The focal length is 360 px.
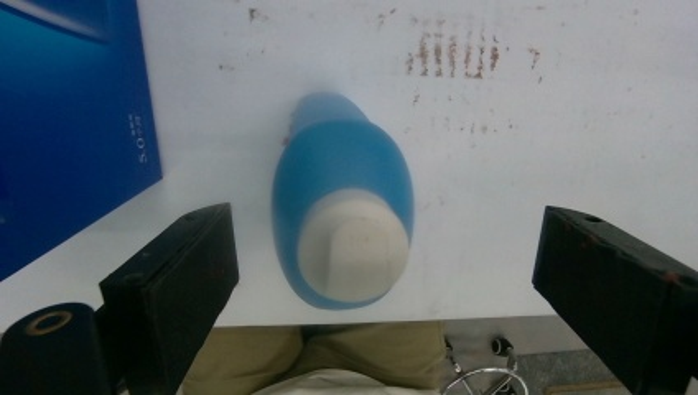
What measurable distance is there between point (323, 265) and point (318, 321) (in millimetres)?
266

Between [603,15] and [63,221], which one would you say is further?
[603,15]

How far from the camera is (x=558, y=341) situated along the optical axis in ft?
4.386

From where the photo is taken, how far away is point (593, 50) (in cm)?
28.7

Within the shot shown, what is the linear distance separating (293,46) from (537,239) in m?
0.274

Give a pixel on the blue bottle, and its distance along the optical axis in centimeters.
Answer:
(343, 221), 9.3 centimeters

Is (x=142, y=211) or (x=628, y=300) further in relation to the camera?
(x=142, y=211)

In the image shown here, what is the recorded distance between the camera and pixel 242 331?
0.453 metres

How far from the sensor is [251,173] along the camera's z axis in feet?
0.946

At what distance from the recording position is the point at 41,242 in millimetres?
149

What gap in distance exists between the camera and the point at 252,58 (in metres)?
0.263

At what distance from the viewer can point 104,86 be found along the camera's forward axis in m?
0.199

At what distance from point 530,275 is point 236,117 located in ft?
1.005

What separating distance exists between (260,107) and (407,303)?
224mm

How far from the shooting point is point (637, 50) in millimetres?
291

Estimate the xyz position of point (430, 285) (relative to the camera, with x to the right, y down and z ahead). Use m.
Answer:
(0.078, 0.084, 0.341)

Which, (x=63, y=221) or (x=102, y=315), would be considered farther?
(x=63, y=221)

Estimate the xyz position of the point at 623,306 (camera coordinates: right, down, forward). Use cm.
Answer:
(5.4, 2.1, 7.0)
